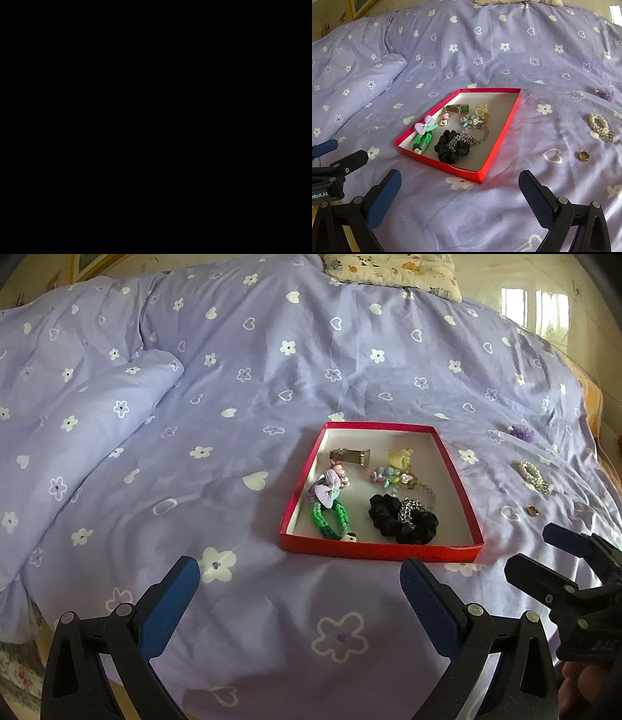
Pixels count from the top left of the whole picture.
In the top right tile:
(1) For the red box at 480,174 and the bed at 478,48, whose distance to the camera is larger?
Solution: bed
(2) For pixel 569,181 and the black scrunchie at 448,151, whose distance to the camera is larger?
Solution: black scrunchie at 448,151
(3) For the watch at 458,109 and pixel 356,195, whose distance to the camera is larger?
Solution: watch at 458,109
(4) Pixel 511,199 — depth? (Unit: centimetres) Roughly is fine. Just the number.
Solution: 15
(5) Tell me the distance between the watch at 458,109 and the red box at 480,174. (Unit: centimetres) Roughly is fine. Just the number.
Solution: 21
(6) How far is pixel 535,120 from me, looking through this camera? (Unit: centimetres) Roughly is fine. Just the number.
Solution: 28
